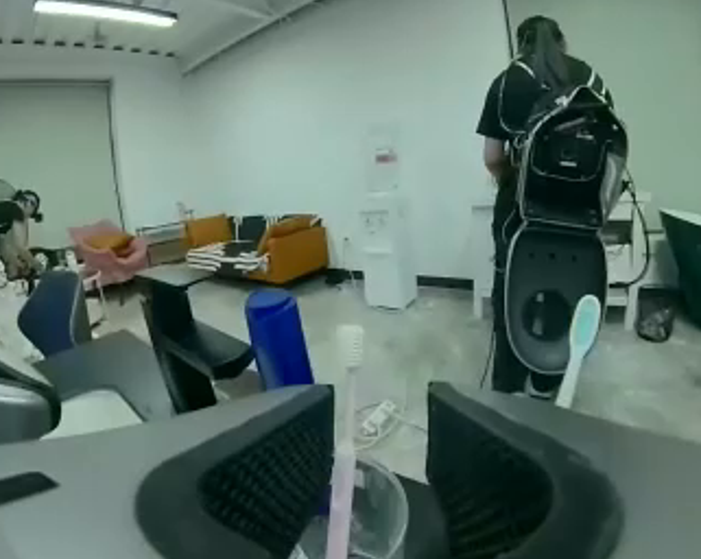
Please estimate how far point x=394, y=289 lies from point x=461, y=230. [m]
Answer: 0.73 m
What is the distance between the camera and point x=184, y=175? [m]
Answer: 4.18 m
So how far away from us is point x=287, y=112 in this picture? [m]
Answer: 3.09 m
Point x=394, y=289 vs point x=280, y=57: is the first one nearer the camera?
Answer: yes
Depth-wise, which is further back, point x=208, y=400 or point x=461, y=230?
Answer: point x=461, y=230
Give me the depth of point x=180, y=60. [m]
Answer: 3.75 m
